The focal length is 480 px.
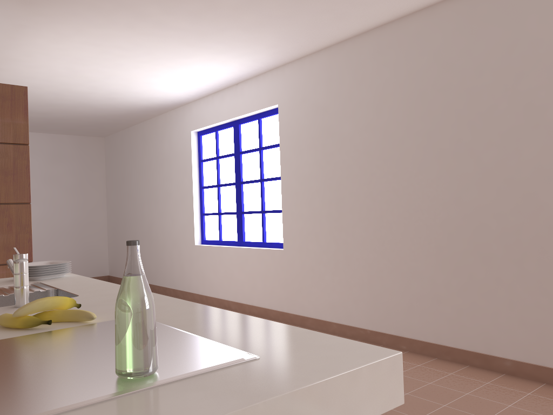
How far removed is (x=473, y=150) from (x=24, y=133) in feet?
9.92

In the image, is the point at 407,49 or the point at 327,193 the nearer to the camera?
the point at 407,49

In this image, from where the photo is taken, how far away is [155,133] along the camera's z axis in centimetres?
681

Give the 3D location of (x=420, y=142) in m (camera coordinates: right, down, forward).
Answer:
(1.05, -0.47, 3.48)

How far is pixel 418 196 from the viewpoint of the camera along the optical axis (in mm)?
3509

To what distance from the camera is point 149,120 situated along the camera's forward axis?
274 inches

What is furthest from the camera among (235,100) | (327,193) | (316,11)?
(235,100)

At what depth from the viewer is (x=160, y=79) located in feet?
16.3

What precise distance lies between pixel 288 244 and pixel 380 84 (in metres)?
1.74

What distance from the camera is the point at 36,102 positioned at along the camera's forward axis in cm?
571

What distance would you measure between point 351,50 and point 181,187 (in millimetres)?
3133

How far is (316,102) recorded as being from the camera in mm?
4298

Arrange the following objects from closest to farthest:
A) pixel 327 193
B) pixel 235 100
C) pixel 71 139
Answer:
pixel 327 193 → pixel 235 100 → pixel 71 139

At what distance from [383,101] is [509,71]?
97cm

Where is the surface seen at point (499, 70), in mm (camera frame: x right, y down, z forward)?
(1413, -867, 3031)

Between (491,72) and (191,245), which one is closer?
(491,72)

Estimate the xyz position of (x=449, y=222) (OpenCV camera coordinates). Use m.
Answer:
(1.20, 0.11, 3.32)

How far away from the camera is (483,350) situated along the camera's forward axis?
3.15 meters

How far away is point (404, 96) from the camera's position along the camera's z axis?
11.7 feet

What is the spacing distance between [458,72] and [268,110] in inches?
85.7

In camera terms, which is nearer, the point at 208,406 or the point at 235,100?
the point at 208,406

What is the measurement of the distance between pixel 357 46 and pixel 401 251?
5.58 feet

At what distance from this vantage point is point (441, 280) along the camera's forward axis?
3.38 m
